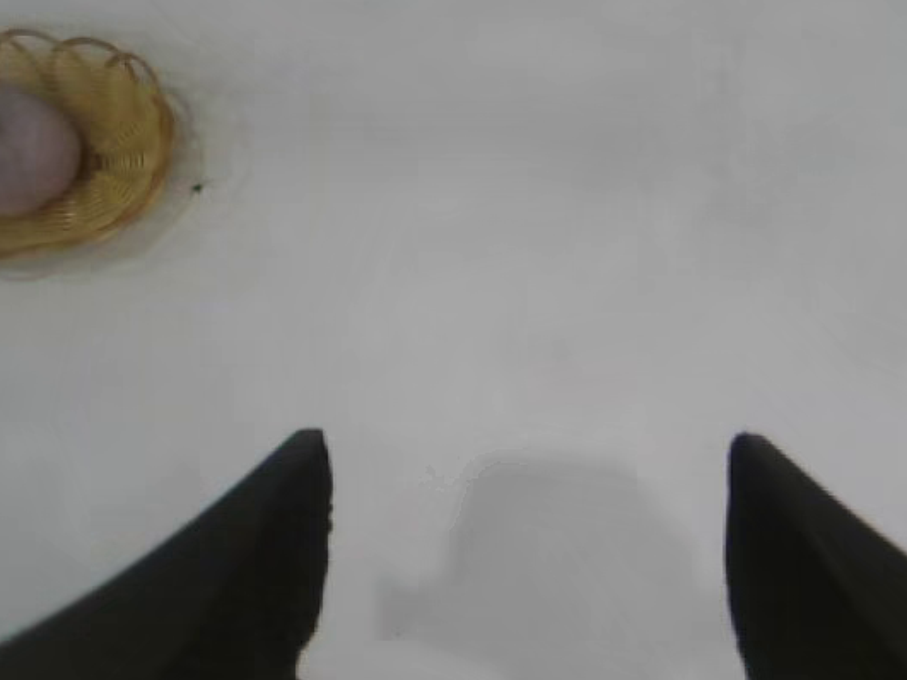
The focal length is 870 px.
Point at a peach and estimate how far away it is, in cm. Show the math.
Pixel: (24, 151)
Opposite edges: (30, 96), (30, 211)
Size in pixels = 211 - 96 = 115 px
Real size ≈ 5.7 cm
Distance from the camera = focal length · real size / size in pixels = 870 · 5.7 / 115 = 43.1 cm
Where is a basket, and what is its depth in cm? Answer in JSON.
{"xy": [125, 149], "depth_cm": 45.4}
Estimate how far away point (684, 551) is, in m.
0.412
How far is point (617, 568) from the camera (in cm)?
41.0
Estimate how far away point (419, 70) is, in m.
0.481
